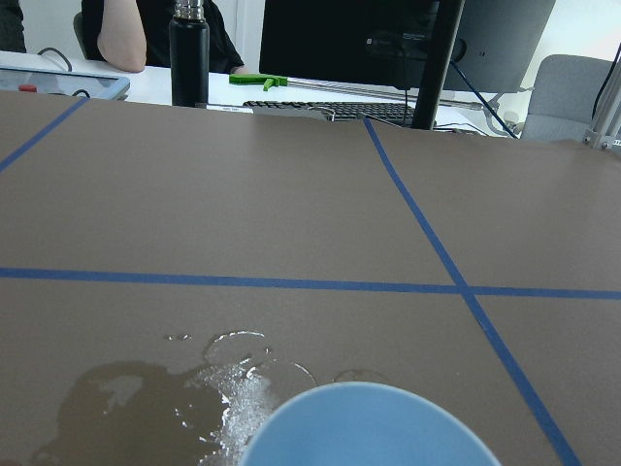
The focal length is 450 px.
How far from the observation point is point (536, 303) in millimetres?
341

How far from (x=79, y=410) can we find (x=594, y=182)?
0.628 metres

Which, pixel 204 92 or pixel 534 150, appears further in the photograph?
pixel 204 92

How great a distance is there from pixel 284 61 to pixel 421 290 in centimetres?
52.6

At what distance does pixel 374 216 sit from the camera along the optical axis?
429mm

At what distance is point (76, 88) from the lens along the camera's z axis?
0.882m

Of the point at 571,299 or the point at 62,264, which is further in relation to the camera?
the point at 571,299

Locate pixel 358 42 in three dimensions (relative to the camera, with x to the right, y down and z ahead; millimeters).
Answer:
(79, -311, 736)

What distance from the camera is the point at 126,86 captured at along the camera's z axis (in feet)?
3.134

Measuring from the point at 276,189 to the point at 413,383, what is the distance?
9.92 inches

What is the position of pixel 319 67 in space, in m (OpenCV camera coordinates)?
(0.015, -0.274, 0.748)

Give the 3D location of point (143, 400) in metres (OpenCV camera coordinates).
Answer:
(-0.085, 0.085, 0.226)

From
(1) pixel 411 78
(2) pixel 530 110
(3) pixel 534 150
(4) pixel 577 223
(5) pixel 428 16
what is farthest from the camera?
(2) pixel 530 110

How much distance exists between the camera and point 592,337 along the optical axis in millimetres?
314

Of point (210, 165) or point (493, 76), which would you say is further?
point (493, 76)

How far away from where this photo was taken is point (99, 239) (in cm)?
34.0

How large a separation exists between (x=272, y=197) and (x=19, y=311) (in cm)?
23.2

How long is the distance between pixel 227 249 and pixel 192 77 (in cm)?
59.7

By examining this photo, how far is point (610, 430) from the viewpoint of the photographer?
0.246 m

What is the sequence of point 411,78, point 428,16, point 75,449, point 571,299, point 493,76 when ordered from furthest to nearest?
1. point 493,76
2. point 411,78
3. point 428,16
4. point 571,299
5. point 75,449

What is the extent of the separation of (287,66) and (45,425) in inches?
25.49

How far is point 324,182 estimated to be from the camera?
1.583 feet

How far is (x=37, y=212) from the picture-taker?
362mm
